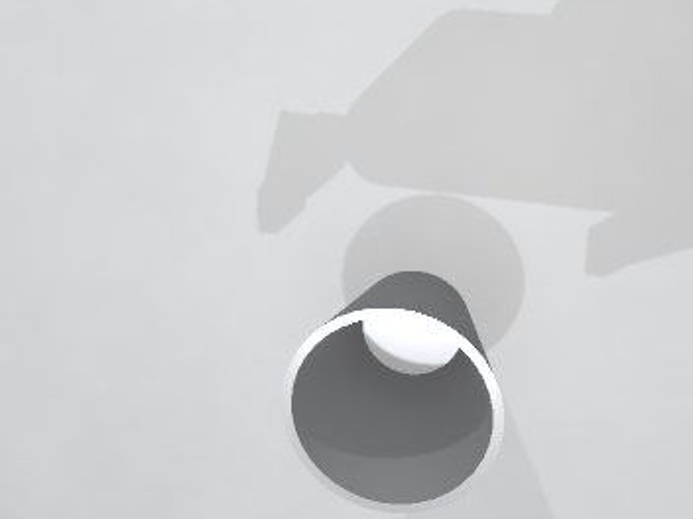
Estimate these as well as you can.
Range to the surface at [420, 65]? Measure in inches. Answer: 11.0 in
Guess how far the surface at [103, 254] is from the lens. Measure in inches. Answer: 12.6 in
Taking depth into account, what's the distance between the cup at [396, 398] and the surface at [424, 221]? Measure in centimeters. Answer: 7.0 cm
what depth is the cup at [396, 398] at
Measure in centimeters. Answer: 28.4 cm
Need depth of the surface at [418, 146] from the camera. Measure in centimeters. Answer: 28.7 cm
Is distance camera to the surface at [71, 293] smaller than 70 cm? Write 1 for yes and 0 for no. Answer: 1
